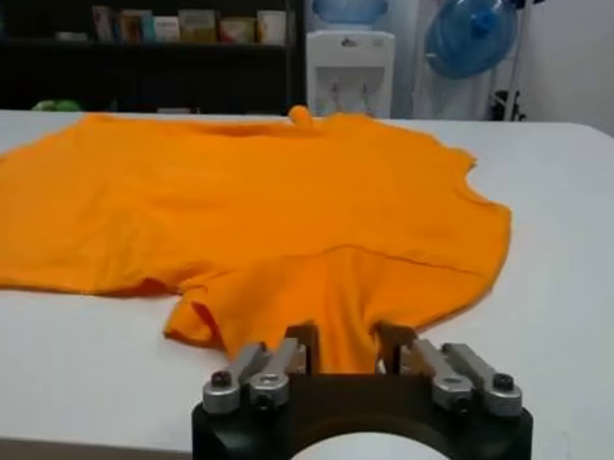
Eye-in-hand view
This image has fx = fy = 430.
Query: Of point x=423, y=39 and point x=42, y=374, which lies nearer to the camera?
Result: point x=42, y=374
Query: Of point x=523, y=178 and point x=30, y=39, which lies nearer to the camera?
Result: point x=523, y=178
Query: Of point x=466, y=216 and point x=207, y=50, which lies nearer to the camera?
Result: point x=466, y=216
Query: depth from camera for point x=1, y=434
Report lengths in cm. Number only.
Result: 17.9
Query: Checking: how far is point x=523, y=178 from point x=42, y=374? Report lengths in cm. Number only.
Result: 42.3
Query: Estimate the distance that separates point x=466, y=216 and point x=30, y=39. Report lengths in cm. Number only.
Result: 205.2
